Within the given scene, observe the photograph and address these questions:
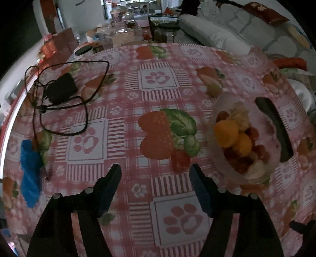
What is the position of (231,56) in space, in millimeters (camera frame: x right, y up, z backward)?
(257, 264, -287)

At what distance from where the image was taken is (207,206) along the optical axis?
0.221ft

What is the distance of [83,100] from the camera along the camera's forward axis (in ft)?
0.641

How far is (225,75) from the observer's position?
0.768 feet

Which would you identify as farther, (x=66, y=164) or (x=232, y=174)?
(x=66, y=164)

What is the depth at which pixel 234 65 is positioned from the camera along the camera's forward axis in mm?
264

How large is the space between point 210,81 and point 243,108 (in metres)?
0.119

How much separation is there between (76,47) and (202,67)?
9.075 feet

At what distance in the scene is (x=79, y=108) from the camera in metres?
0.191

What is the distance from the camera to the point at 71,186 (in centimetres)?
13.1

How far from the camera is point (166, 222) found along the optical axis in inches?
4.57

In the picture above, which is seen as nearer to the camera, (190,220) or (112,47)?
(190,220)

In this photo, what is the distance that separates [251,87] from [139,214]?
36.2cm

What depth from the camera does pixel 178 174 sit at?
0.142 m

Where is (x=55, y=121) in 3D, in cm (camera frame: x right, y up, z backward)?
(-19.6, 2.7, -18.1)

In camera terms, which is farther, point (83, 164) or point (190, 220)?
point (83, 164)

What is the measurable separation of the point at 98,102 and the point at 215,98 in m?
0.211

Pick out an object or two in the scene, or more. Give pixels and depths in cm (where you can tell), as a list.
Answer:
- small red fruit (180, 159): 14.0 cm
- checked tablecloth (158, 78): 21.8 cm
- dark phone (280, 126)
